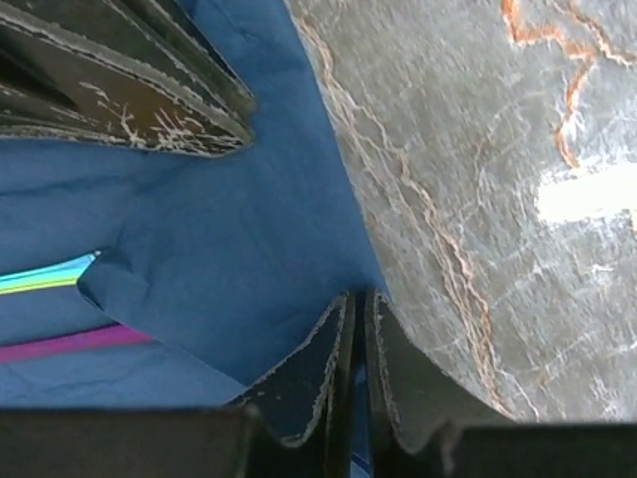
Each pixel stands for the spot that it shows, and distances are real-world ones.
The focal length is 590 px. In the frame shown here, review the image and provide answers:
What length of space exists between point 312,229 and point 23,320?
0.316ft

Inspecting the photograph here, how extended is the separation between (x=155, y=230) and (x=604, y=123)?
0.373 ft

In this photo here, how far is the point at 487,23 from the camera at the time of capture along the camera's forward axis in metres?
0.124

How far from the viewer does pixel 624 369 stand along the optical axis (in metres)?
0.142

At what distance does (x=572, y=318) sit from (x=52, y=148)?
13.8 centimetres

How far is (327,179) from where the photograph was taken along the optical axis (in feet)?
0.461

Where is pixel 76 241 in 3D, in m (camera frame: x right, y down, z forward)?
(-0.066, 0.001, 0.165)

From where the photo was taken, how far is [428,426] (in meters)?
0.070

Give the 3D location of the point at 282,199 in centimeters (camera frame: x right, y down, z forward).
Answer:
(-0.9, -1.0, 14.4)

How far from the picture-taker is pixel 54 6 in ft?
0.313

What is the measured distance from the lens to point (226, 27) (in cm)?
13.5

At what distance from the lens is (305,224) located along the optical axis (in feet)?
0.475

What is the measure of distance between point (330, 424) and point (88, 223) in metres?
0.098

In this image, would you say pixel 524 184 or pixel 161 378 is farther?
pixel 161 378

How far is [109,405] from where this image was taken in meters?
0.183

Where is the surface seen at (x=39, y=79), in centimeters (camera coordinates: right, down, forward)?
(-5.1, -2.9, 11.2)

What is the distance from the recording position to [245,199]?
14.7 cm

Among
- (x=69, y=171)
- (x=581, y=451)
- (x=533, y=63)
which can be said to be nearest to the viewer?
(x=581, y=451)

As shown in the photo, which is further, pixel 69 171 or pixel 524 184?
pixel 69 171

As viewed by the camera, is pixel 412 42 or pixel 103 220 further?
pixel 103 220

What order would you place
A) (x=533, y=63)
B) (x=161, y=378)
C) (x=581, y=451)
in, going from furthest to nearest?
1. (x=161, y=378)
2. (x=533, y=63)
3. (x=581, y=451)

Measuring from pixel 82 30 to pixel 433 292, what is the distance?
0.097 m

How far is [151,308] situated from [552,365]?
10.8 centimetres
